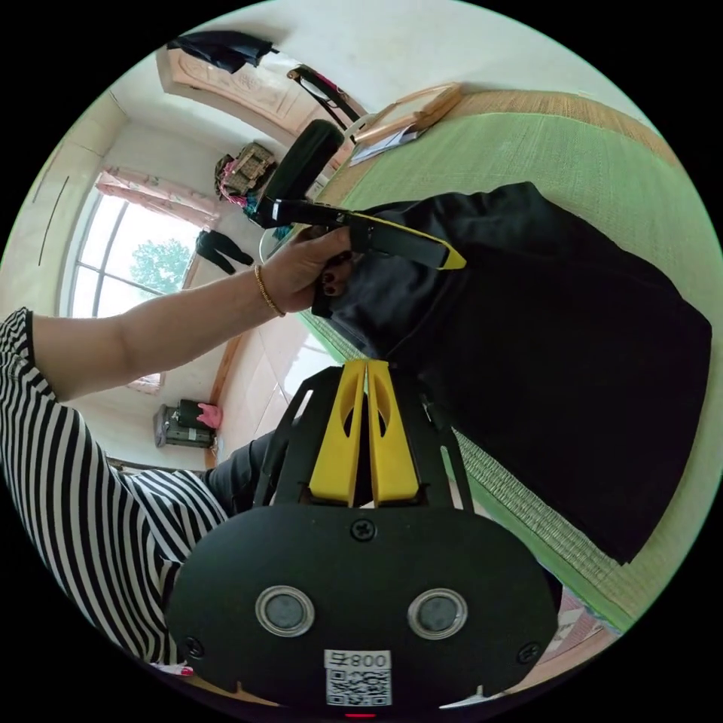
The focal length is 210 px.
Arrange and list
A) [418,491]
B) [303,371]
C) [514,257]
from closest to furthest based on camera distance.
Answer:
[418,491], [514,257], [303,371]

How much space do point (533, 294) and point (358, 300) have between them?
0.769ft

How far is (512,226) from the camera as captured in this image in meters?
0.192

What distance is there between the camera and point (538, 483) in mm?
134

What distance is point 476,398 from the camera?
0.631ft

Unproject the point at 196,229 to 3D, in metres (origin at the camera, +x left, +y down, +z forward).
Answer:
(2.152, -1.757, 1.827)

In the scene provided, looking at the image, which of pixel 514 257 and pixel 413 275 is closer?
pixel 514 257

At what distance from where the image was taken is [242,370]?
7.994 feet

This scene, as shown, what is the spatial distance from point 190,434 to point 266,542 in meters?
3.663

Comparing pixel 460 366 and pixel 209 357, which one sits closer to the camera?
pixel 460 366

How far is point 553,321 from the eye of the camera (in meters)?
0.155

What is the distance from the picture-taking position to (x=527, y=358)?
0.168 m

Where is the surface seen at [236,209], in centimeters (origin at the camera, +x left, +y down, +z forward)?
(160.8, -195.9, 190.6)

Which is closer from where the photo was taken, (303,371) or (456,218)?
(456,218)

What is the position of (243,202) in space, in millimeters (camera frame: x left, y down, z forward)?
(1201, -1628, 1503)

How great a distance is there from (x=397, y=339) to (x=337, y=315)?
126 millimetres

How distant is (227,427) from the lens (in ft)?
7.998

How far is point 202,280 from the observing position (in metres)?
2.148

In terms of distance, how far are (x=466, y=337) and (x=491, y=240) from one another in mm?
136

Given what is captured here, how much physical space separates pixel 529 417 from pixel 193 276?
327.6cm

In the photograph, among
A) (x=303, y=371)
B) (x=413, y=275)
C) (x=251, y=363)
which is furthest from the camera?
(x=251, y=363)

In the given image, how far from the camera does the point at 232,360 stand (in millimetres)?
2899

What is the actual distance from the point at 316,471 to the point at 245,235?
3.130 m
